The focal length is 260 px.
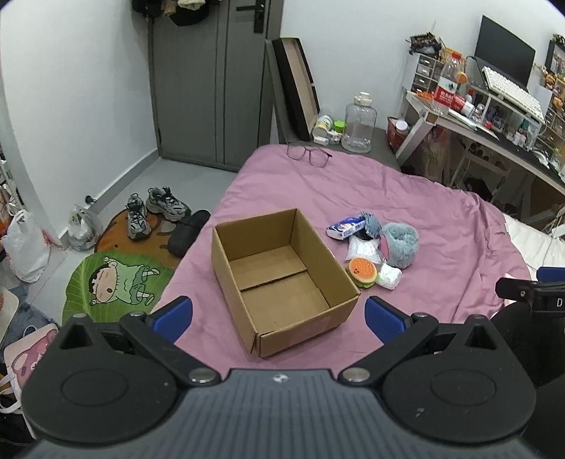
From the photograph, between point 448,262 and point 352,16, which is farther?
point 352,16

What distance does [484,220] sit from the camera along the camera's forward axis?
0.65 metres

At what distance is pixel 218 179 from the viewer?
1494 mm

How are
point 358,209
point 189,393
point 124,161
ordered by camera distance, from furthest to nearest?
point 124,161 > point 358,209 > point 189,393

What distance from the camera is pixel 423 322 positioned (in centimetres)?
8.5

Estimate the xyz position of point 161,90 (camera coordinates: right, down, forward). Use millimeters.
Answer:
(-723, -882, 1312)

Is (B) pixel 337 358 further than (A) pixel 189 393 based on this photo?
Yes

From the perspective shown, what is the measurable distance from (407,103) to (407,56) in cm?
23.2

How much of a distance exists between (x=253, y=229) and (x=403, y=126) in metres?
0.79

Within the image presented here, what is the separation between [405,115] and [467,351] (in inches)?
49.12

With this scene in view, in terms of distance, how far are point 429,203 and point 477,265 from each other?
0.25 meters

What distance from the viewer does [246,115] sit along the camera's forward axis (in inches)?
51.99

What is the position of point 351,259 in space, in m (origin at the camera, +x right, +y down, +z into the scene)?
(0.142, 0.048, 0.507)

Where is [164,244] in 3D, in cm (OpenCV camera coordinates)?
(-51.3, 4.0, 109.4)

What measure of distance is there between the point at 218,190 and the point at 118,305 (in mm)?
820

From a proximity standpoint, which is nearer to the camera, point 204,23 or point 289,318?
point 289,318

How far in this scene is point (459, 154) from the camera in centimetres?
96.9

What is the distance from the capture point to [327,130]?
97.4 centimetres

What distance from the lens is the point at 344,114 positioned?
1.18 meters

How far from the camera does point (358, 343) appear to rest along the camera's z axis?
0.39 meters

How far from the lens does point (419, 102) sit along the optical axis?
73.0 centimetres

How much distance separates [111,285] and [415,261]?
1061 mm

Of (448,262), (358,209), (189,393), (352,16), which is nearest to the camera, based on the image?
(189,393)
